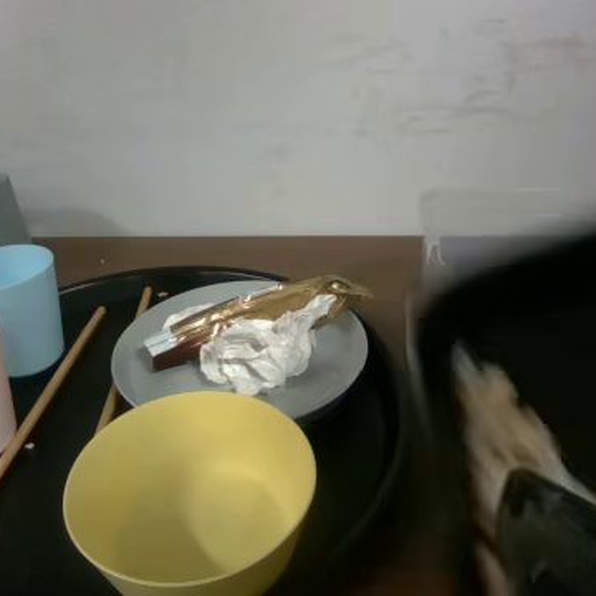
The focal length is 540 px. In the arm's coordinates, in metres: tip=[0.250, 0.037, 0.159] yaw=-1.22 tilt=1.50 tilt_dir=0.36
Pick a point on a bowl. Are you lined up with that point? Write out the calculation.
Bowl: pixel (189, 487)
Spot straight below the gripper: below the picture
Offset right in the picture: about -0.042 m
Offset up in the picture: about 0.146 m
Picture right, in the arm's axes = (cos(yaw), sin(yaw)) = (cos(-1.22), sin(-1.22)) = (0.344, -0.939)
Picture up, in the arm's axes = (-sin(yaw), cos(yaw)) = (0.939, 0.344)
Move = offset right * picture right + offset up * picture up = -0.042 * (0.344, -0.939) + 0.146 * (0.939, 0.344) = (0.123, 0.090) m
New position = tip + move = (0.250, 0.037) + (0.123, 0.090) = (0.373, 0.127) m
Distance to move = sqrt(0.123^2 + 0.090^2) = 0.152 m
Lined up (within 0.02 m)? 0.152 >= 0.02, so no
